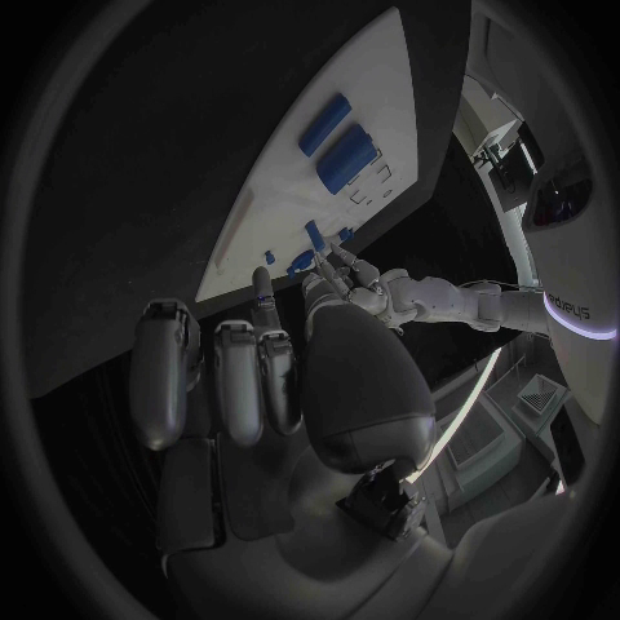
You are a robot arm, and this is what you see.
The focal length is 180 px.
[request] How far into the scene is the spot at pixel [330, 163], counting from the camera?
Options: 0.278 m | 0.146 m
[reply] 0.146 m
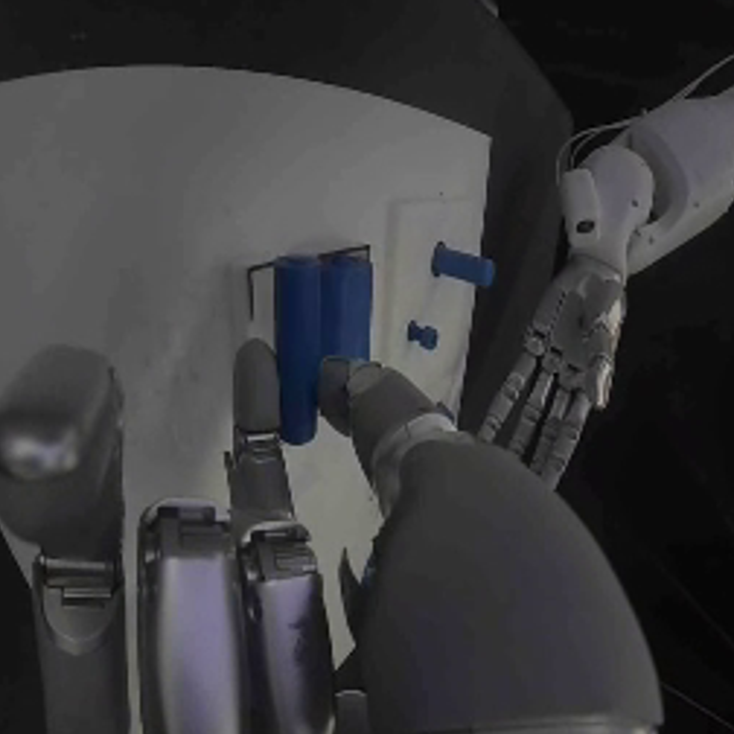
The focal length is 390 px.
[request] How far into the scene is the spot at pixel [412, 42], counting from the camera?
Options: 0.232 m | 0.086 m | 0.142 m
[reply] 0.232 m
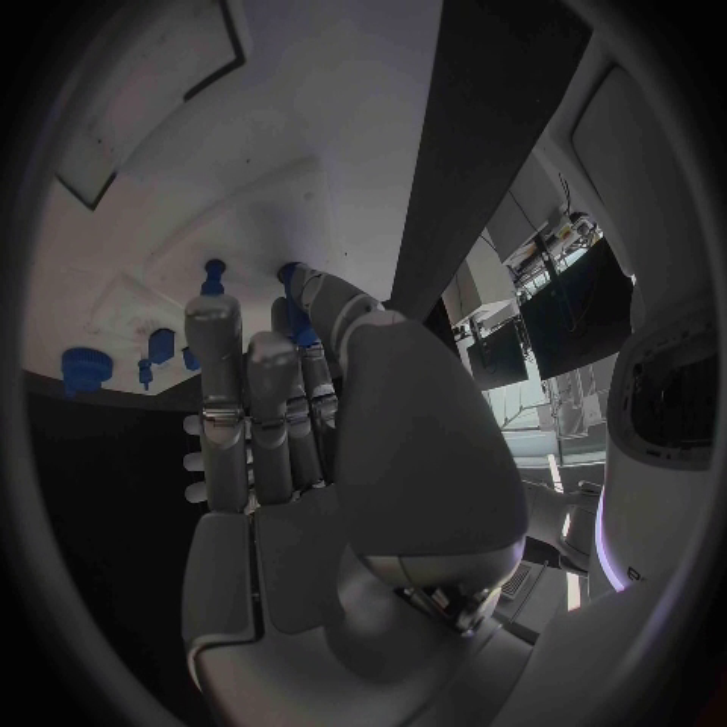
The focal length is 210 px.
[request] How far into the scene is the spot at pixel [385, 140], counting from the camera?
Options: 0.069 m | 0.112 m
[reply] 0.069 m
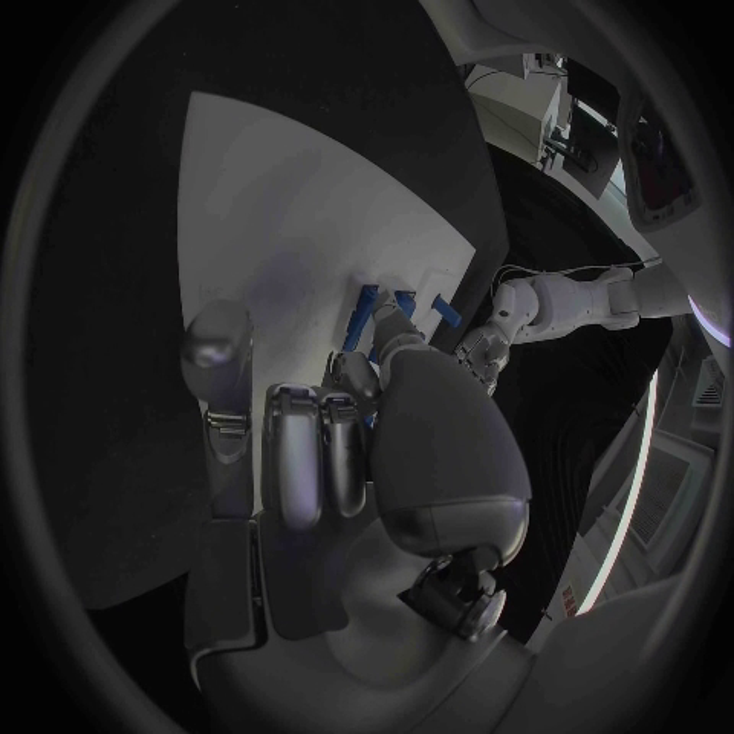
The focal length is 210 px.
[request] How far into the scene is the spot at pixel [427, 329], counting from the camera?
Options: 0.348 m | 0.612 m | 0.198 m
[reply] 0.348 m
